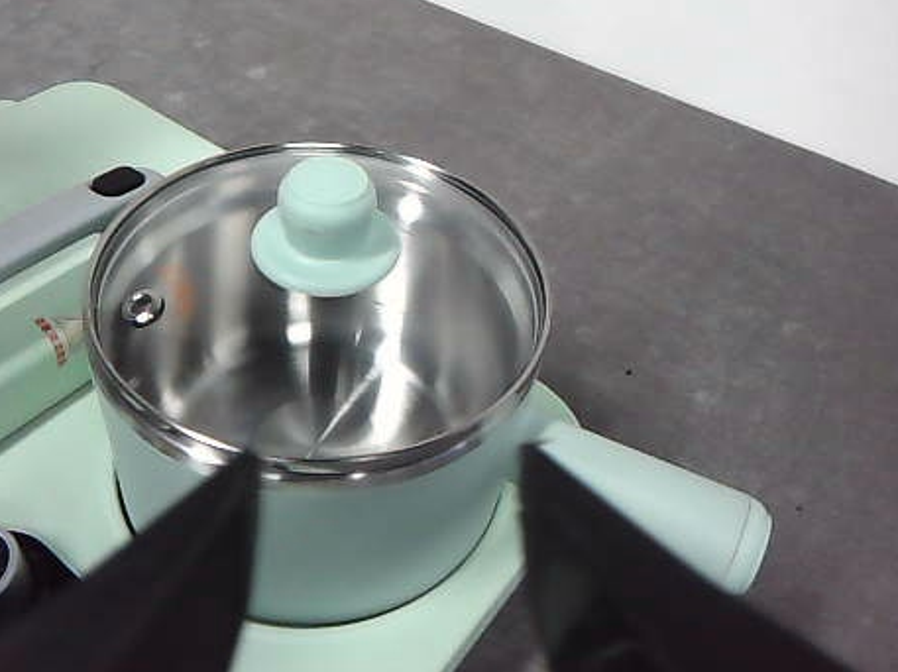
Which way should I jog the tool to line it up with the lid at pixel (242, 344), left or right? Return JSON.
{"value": "left"}
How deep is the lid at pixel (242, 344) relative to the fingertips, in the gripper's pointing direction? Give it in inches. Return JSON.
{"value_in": 7.8}
